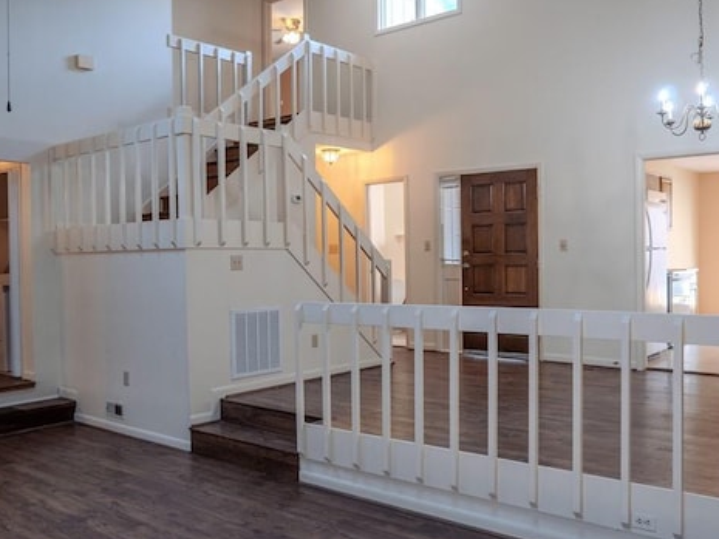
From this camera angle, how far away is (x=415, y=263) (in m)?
8.06

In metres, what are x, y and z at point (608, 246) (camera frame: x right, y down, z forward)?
(2.37, -0.22, 6.51)

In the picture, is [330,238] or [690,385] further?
[330,238]

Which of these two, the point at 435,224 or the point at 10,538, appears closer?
the point at 10,538

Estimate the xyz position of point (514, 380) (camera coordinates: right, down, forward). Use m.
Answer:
(1.33, 0.96, 5.92)

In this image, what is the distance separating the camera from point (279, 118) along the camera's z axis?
277 inches

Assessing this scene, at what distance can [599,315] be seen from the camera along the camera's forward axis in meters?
3.03

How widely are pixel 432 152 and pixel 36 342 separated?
4499 millimetres

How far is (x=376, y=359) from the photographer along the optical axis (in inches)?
257

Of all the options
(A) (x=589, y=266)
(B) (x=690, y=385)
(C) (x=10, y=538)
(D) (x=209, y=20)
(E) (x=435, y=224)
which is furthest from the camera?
(D) (x=209, y=20)

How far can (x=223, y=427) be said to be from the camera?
15.8ft

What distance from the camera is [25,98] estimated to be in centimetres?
592

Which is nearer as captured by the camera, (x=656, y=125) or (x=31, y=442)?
(x=31, y=442)

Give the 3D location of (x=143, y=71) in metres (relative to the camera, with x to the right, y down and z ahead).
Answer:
(-2.13, -1.95, 6.76)

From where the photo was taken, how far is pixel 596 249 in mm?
6597

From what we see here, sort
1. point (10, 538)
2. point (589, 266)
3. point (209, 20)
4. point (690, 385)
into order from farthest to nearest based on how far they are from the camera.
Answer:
point (209, 20), point (589, 266), point (690, 385), point (10, 538)

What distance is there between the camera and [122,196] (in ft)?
17.8

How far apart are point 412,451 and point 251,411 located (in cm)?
162

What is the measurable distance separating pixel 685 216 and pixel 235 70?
20.8 ft

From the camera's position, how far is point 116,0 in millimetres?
6542

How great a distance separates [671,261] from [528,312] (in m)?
6.55

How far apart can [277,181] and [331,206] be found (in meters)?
0.55

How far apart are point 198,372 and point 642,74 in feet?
15.4
